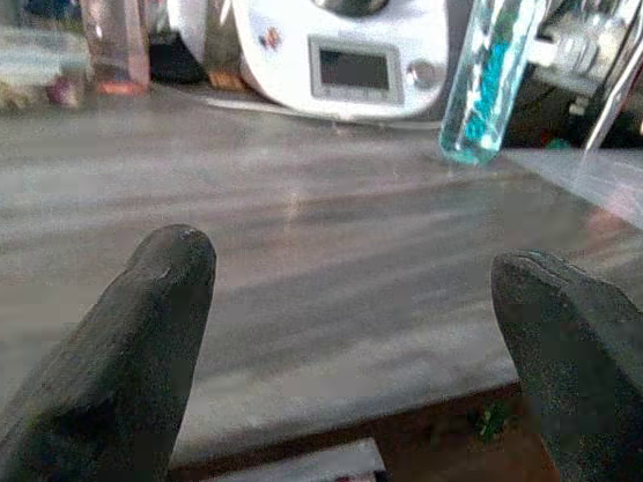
- Straight-line distance, the surface at (63,64) to the surface at (386,123)?
A) 0.367 metres
B) 0.186 metres
- A
- What's the distance from my viewpoint to the surface at (571,306)?
A) 0.074 metres
B) 0.105 metres
- A
- how much further is the surface at (418,69) than the surface at (63,64) from the cam
A) 0.147 metres
B) 0.286 metres
- A
- How far is the surface at (386,123) beyond the surface at (553,194) as seen from the camera?
A) 0.275 metres
B) 0.426 metres
C) 0.114 metres
D) 0.177 metres
- C
- Is the surface at (13,279) out past 0.1 metres from the camera?
A) No
B) Yes
- B
- The surface at (47,252) is how far from the camera?
A) 0.271 metres
B) 0.142 metres
- A
- Work out how far the surface at (13,279) is from the surface at (553,194).
A) 0.275 metres
B) 0.160 metres
C) 0.473 metres
D) 0.814 metres
- C
- What distance is there between the surface at (47,252) and the surface at (418,69)?
A) 1.021 metres
B) 0.484 metres
- B
